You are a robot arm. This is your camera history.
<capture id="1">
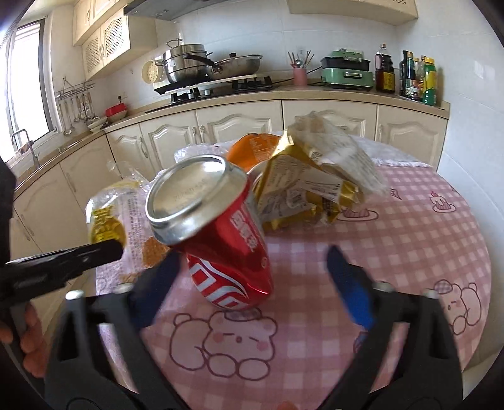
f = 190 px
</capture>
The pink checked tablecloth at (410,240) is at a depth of 152 mm.
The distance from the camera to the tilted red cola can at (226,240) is 83 mm.
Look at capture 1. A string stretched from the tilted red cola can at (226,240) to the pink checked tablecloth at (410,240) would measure 192 mm.
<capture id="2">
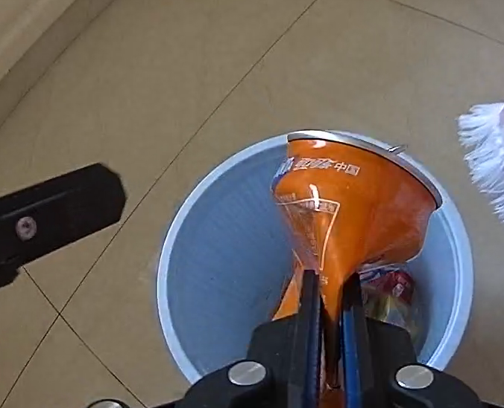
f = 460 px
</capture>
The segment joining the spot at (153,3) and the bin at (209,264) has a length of 755 mm.
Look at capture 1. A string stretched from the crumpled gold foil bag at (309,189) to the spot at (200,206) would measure 82 mm.
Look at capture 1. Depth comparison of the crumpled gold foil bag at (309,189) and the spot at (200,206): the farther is the crumpled gold foil bag at (309,189).
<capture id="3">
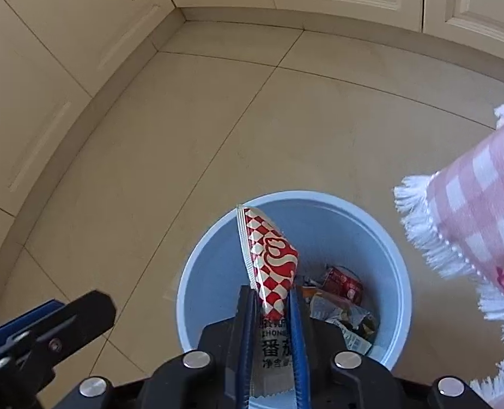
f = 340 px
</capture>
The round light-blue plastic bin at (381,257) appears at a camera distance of 333 mm.
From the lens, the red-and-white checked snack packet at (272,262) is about 125 mm away.
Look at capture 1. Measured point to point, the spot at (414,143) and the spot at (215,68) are 1026 mm apart.
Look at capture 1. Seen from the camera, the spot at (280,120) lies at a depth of 771 mm.
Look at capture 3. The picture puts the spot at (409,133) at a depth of 642 mm.
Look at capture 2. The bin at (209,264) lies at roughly 415 mm from the camera.
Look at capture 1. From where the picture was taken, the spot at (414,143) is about 634 mm away.
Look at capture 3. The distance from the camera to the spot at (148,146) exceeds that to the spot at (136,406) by 787 mm.
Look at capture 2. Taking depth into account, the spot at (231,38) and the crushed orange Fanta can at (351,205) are 783 mm apart.
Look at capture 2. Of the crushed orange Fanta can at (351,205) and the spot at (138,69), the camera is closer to the crushed orange Fanta can at (351,205).
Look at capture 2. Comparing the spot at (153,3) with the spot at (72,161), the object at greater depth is the spot at (153,3).
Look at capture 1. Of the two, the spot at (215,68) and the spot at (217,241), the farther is the spot at (215,68).
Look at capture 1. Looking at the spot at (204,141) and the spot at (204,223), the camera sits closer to the spot at (204,223).
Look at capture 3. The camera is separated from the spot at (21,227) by 852 mm.
